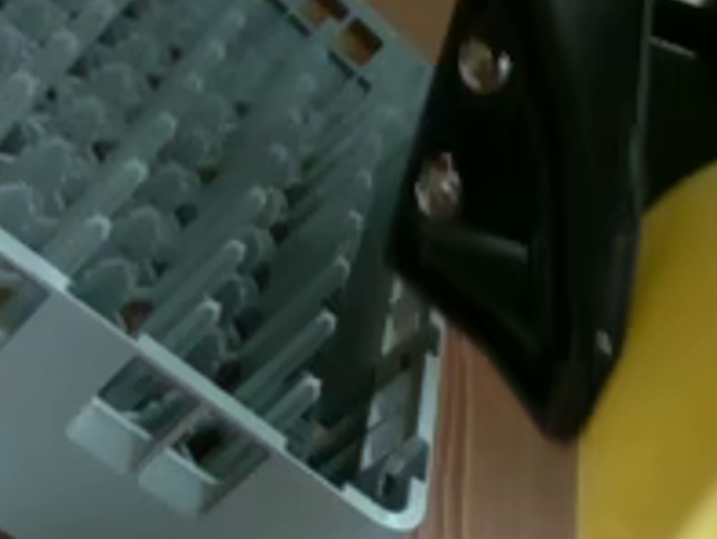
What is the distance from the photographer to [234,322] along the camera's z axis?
0.590m

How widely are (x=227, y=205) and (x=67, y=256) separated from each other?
13.1cm

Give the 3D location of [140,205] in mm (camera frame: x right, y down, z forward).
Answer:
(-104, -30, 628)

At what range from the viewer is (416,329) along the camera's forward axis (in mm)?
587

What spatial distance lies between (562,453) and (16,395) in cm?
48.0

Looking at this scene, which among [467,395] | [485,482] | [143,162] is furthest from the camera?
[467,395]

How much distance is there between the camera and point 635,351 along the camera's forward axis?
118 mm

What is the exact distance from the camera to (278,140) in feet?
2.423

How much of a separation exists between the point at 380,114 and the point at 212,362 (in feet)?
1.009

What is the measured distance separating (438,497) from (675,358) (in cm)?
59.9

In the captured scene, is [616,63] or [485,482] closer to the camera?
[616,63]

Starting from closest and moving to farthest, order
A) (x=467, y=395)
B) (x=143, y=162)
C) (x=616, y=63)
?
(x=616, y=63) < (x=143, y=162) < (x=467, y=395)

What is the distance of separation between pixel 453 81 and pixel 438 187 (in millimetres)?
16

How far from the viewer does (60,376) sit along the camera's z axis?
1.443 ft

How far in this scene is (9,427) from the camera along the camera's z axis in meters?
0.451

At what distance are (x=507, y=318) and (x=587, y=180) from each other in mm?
26

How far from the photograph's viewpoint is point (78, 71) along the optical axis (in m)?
0.671

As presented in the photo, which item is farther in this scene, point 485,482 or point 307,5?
point 307,5

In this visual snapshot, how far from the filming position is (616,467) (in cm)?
10.2

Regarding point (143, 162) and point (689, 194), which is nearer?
point (689, 194)

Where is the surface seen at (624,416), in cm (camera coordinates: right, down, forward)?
(2.5, 1.4, 10.8)

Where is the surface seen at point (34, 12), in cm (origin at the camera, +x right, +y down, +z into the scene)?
(-15.9, -12.9, 66.3)

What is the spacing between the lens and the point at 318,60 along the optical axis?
0.841 m
